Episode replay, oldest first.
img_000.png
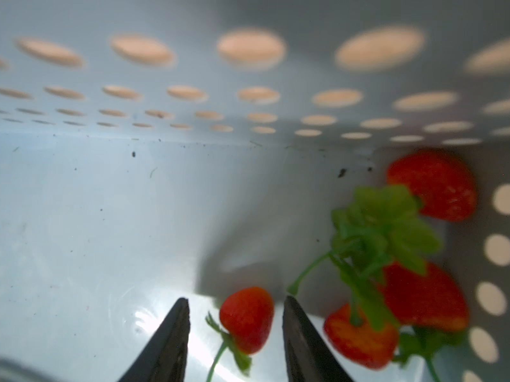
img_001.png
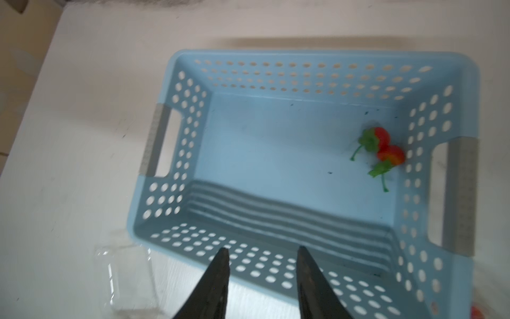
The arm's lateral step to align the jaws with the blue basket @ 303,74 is 5.4 centimeters to the right.
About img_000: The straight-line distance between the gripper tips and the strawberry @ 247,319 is 0.9 centimeters.
